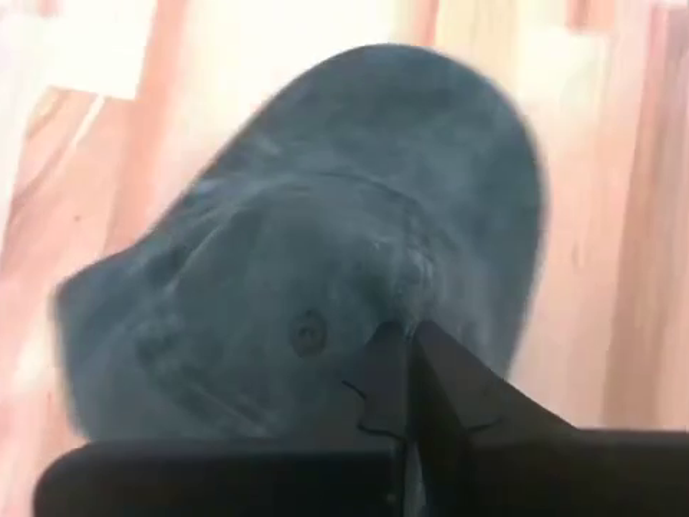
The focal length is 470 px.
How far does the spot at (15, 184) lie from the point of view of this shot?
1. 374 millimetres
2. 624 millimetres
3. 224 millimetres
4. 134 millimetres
3
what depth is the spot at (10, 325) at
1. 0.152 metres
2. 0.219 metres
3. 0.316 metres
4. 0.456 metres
2
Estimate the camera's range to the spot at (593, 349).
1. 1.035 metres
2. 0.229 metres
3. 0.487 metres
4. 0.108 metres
2
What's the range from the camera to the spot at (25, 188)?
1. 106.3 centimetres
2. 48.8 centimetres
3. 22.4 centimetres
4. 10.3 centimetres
3
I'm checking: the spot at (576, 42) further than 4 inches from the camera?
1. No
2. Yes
2
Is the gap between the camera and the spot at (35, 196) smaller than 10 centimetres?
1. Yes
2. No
2
